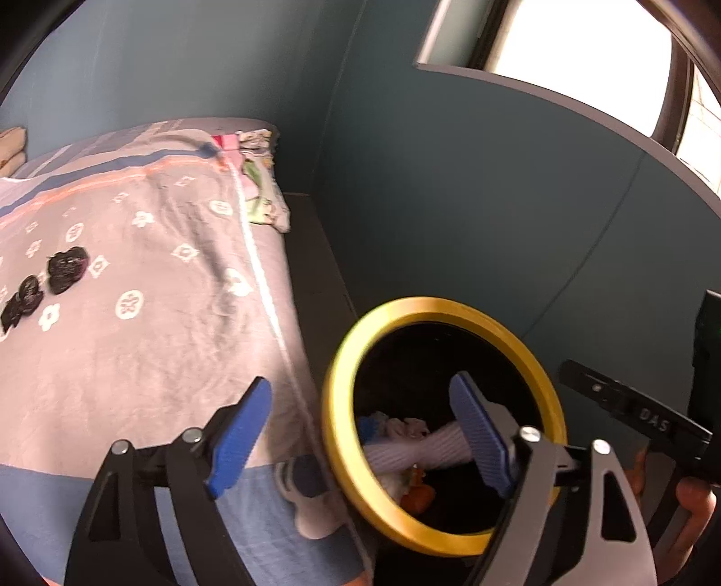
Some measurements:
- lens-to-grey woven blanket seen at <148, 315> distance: 26.5cm.
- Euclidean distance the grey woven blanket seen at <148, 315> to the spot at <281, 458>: 23.1cm.
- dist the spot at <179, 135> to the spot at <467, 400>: 86.7cm.
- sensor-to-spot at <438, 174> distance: 56.6cm.
